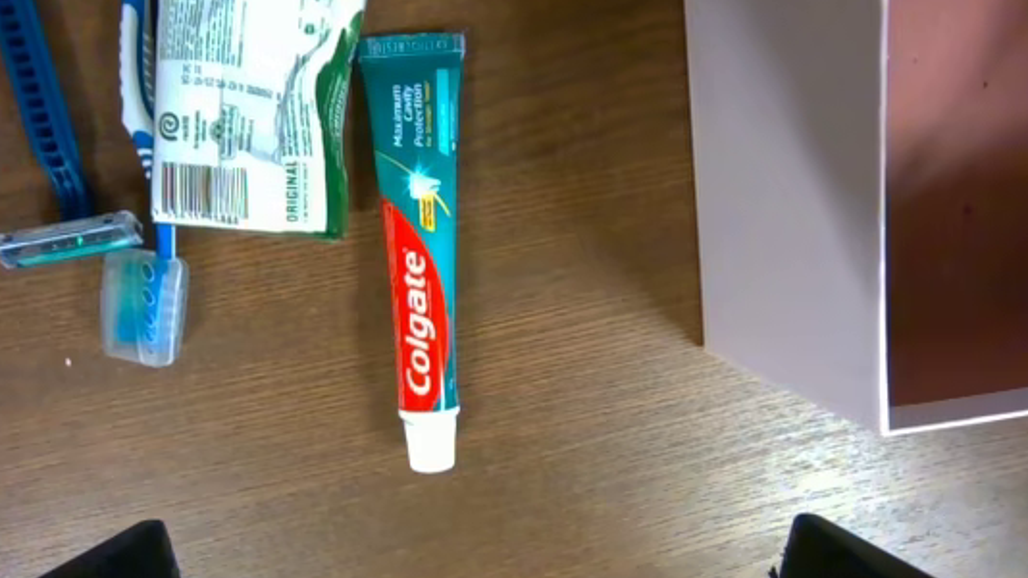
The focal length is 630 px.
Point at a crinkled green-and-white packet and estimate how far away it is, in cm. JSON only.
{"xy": [243, 108], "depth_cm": 17.5}
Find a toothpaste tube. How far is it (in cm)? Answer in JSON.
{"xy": [416, 253], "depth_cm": 20.2}
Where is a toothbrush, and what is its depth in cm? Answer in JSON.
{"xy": [143, 299], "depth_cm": 19.4}
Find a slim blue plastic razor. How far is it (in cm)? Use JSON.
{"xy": [39, 126], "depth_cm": 19.0}
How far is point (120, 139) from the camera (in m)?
0.202
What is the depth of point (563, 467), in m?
0.243
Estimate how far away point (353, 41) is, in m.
0.186
